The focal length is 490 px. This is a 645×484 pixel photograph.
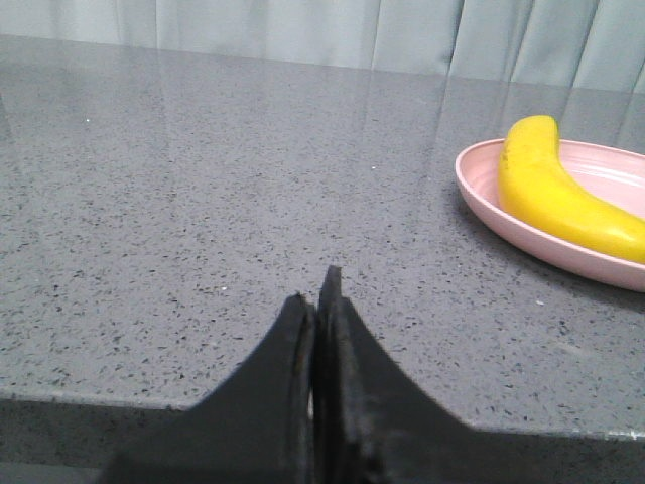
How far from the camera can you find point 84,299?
0.225m

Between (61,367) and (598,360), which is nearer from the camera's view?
(61,367)

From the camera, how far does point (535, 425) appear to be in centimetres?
18.4

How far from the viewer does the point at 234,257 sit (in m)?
0.265

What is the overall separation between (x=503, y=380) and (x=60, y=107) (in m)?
0.446

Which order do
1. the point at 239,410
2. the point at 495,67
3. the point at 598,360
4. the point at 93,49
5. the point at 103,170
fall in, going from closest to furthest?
the point at 239,410
the point at 598,360
the point at 103,170
the point at 93,49
the point at 495,67

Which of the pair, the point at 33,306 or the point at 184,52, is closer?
the point at 33,306

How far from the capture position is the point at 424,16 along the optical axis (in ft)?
2.330

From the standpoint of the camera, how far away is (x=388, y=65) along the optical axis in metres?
0.744

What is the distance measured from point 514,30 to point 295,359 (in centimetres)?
75.2

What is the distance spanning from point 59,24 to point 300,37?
350 mm

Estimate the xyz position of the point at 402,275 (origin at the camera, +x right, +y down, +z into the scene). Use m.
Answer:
(0.042, 0.030, 0.262)

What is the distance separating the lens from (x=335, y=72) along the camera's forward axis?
70.3 centimetres

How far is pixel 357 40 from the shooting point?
2.394ft

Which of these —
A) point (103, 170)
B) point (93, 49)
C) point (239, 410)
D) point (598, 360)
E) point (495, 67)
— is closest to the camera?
point (239, 410)

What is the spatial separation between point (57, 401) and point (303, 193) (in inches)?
7.98

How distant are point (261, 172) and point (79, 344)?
0.194 m

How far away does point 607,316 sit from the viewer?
9.68 inches

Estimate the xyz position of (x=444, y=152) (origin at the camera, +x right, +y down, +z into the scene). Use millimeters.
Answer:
(108, -60, 441)

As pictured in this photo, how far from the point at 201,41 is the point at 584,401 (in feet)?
2.266

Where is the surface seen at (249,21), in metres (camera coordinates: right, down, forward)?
(-0.107, -0.286, 0.718)

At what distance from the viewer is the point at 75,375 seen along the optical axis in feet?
0.613

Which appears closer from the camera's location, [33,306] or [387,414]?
[387,414]
